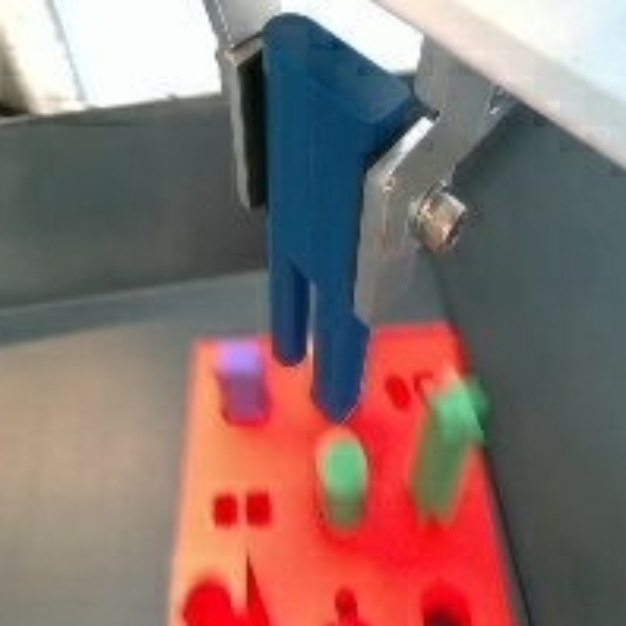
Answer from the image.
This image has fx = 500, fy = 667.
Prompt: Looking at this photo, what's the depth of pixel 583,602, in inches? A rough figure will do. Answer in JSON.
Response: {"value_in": 14}

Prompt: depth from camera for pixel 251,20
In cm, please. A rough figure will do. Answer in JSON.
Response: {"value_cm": 12}

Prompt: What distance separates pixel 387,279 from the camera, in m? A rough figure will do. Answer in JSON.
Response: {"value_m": 0.12}

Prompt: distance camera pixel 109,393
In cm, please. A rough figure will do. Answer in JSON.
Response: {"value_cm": 48}

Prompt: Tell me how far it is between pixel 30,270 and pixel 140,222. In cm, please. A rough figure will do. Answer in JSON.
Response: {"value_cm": 13}

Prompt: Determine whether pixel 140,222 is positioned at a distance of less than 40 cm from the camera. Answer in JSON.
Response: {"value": false}

